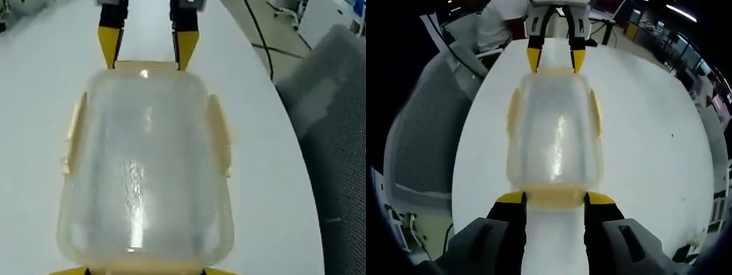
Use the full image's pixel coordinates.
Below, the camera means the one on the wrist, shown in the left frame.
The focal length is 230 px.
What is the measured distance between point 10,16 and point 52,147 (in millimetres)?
556

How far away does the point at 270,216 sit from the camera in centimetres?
22.7

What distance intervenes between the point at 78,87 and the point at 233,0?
3.337 metres

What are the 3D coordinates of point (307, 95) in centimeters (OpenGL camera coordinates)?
(20.6, 7.4, -32.3)

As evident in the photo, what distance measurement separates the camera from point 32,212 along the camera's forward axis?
0.186 m

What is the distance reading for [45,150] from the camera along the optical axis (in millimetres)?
231

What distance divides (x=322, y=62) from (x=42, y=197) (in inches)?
16.42

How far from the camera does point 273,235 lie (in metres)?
0.215

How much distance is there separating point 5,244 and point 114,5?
261 mm

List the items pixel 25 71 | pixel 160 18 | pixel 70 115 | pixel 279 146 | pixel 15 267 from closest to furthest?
pixel 15 267 < pixel 70 115 < pixel 279 146 < pixel 25 71 < pixel 160 18

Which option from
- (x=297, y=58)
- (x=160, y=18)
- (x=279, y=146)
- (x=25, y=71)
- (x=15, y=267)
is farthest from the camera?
(x=297, y=58)

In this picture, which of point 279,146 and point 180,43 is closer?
point 180,43

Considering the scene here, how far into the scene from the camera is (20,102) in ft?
0.887

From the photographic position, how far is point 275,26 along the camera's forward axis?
2.498m

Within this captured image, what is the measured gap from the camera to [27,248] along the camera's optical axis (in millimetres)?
164

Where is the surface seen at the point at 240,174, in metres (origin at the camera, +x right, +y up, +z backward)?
(0.067, -0.041, -0.252)

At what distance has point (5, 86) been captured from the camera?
0.946ft

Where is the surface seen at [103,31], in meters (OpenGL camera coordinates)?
(-0.068, 0.099, -0.179)

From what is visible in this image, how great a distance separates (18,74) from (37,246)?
30.0 cm

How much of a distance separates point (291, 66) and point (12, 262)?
92.62 inches

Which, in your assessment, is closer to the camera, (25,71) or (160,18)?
(25,71)

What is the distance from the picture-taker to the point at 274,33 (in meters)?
2.340

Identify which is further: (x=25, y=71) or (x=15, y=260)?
(x=25, y=71)
